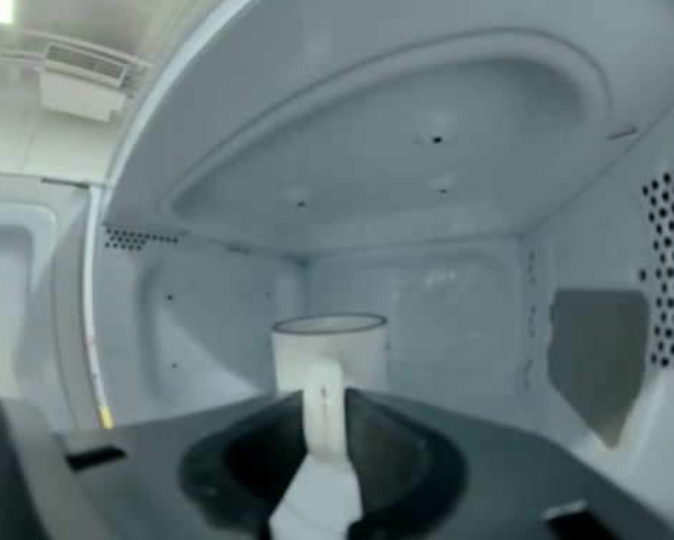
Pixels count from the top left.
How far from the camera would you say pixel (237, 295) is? 229 mm.
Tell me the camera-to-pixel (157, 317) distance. 150 mm.
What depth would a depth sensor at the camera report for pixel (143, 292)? 139 mm.
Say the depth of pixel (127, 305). 126 mm.
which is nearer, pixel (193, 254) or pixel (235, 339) Pixel (193, 254).
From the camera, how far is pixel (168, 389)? 147 mm.
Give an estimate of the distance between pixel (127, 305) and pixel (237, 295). 116 mm.
